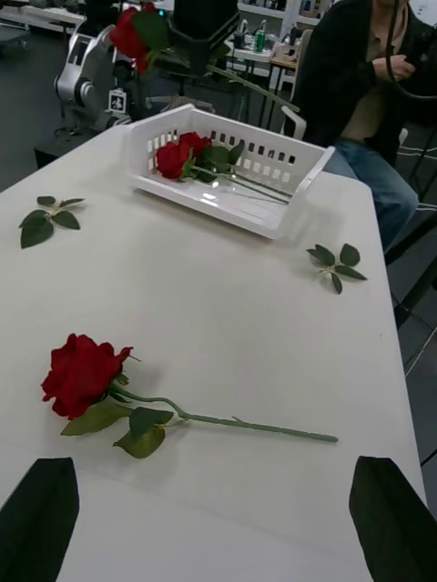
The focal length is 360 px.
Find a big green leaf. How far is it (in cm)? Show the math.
Position in the image: (102, 415)
Endpoints: (62, 435), (120, 406)
Size in pixels = √((120 - 62)² + (435 - 406)²) = 65 px
Real size ≈ 5.8 cm
Distance = focal length × real size / size in pixels = 360 × 5.8 / 65 = 32.1 cm
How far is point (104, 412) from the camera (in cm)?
34.4
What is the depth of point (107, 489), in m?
0.32
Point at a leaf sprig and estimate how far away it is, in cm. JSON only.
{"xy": [40, 225], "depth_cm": 59.5}
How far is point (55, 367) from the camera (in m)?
0.34
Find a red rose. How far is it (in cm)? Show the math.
Position in the image: (79, 375)
Endpoints: (54, 349), (105, 389)
Size in pixels = √((105 - 54)² + (389 - 349)²) = 65 px
Real size ≈ 6.4 cm
Distance = focal length × real size / size in pixels = 360 × 6.4 / 65 = 35.4 cm
